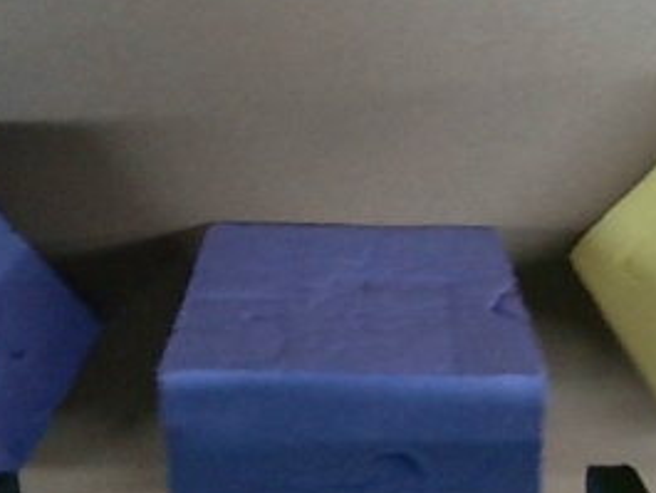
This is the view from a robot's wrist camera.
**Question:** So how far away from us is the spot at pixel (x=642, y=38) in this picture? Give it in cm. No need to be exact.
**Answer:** 18 cm

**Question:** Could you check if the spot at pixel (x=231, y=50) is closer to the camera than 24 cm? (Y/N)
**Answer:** Y

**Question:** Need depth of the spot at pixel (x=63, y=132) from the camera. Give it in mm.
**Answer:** 196 mm

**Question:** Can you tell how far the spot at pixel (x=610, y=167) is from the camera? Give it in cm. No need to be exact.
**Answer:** 19 cm

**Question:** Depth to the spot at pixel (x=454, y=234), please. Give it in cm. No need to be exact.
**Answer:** 20 cm

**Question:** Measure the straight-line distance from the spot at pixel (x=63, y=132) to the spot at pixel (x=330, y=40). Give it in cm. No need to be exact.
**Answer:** 6 cm

